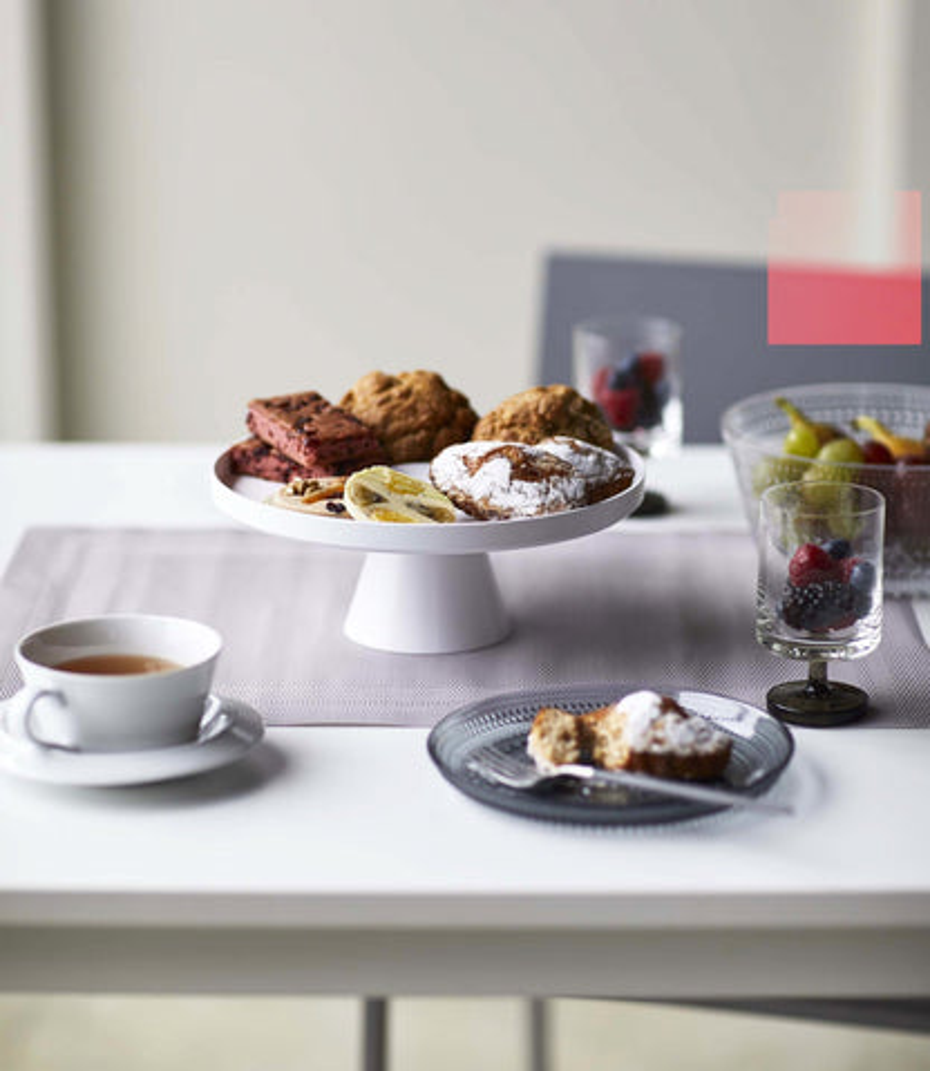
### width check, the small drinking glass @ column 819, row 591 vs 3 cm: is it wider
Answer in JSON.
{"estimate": true}

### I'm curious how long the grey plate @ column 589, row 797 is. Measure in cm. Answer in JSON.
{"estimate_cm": 16.9}

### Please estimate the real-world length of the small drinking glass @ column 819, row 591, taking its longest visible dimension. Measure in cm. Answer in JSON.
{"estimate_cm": 12.2}

